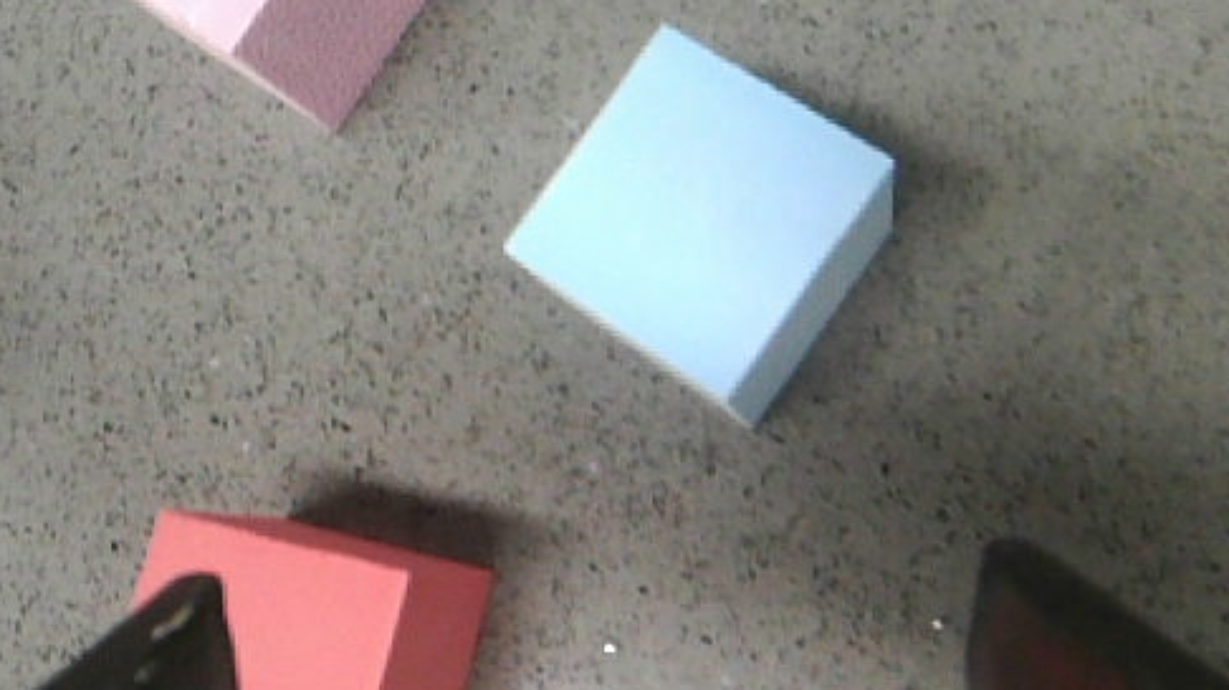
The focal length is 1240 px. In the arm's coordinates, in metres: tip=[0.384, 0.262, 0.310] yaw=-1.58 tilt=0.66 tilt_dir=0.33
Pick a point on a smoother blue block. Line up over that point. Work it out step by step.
Smoother blue block: at (714, 216)
Spot straight below the gripper: (818, 641)
Gap right in the image ≈ -0.010 m
Gap up in the image ≈ 0.086 m
Image right, in the arm's axes = (cos(yaw), sin(yaw)) = (cos(-1.58), sin(-1.58)) = (-0.009, -1.000)
Image up, in the arm's axes = (-sin(yaw), cos(yaw)) = (1.000, -0.009)
Move = gap right × image right + gap up × image up = -0.010 × (-0.009, -1.000) + 0.086 × (1.000, -0.009) = (0.086, 0.009) m
New position = tip + move = (0.384, 0.262) + (0.086, 0.009) = (0.470, 0.271) m
Length of the move = √(0.086² + 0.009²) = 0.086 m
Lined up already (within 0.02 m)? 0.086 ≥ 0.02, so no
